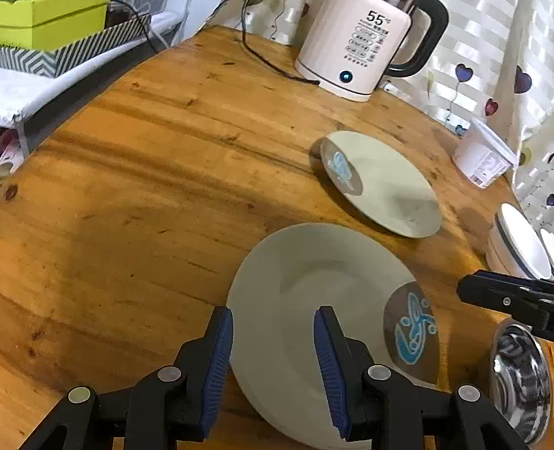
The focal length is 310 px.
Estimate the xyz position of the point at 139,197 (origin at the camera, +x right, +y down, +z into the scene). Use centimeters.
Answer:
(-9.9, -2.0, 20.4)

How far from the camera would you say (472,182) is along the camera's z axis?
1.493 feet

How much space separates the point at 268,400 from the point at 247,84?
36.0 centimetres

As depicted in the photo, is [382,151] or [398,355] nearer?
[398,355]

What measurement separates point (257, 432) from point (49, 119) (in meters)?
0.41

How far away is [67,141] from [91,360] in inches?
7.37

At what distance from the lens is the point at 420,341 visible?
18.5cm

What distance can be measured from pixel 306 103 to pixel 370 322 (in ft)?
1.00

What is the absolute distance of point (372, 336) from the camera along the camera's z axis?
0.602 feet

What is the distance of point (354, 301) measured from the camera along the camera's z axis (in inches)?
7.69

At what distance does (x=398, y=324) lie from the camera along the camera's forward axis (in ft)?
0.63

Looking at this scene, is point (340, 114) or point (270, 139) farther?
point (340, 114)

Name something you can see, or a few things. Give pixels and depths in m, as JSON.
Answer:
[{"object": "wooden bench", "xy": [124, 227], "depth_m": 0.185}]

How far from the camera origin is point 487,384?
0.652ft

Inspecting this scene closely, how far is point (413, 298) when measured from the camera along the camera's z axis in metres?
0.20

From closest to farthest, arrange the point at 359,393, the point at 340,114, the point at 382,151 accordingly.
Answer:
the point at 359,393
the point at 382,151
the point at 340,114

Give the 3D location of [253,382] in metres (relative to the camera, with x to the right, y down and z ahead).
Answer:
(-0.011, 0.079, 0.139)

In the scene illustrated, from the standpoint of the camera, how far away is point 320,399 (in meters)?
0.14
